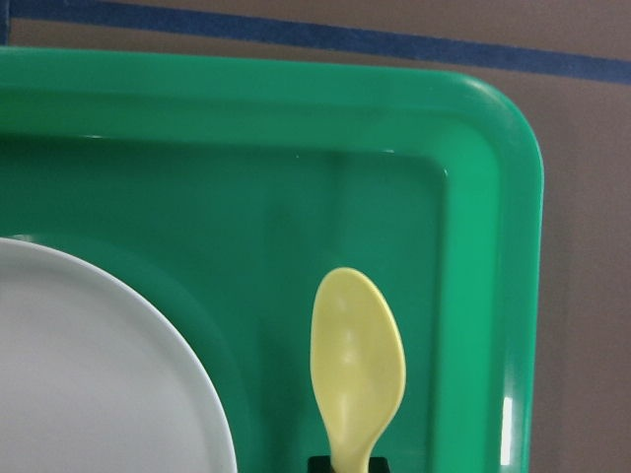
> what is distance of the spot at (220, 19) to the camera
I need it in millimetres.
183
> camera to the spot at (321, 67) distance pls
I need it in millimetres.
154
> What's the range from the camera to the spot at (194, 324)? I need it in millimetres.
186
